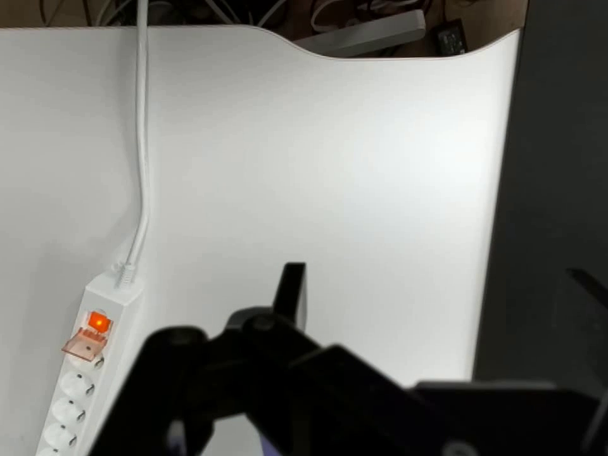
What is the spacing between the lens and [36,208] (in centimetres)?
53.8

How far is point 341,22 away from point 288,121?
0.779 meters

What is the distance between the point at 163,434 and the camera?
0.082 m

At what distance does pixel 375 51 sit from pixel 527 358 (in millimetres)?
848

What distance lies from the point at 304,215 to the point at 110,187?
211 millimetres

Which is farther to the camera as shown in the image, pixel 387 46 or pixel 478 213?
pixel 387 46

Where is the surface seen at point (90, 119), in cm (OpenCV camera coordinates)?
(-21.6, -11.1, 49.8)

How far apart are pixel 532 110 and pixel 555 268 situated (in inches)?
6.60

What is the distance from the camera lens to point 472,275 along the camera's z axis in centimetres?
48.7

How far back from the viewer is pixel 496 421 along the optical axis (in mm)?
84

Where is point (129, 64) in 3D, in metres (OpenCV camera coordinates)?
(-0.169, -0.160, 0.473)

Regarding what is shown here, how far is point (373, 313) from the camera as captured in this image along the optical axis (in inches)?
20.40

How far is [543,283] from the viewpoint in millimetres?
477

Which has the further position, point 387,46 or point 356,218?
point 387,46

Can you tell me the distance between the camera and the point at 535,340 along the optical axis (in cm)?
49.6

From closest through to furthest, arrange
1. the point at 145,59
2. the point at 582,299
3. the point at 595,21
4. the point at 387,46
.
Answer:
the point at 582,299 < the point at 595,21 < the point at 145,59 < the point at 387,46

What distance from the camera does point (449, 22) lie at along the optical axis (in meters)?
1.085

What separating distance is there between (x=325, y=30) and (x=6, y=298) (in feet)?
2.882

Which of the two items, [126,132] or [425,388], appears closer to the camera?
[425,388]

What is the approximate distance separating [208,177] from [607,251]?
1.387 feet

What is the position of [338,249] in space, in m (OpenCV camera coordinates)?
(0.038, 0.023, 0.502)

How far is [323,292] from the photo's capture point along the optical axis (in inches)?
20.48

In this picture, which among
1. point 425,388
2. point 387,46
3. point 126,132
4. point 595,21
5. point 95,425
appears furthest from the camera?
point 387,46
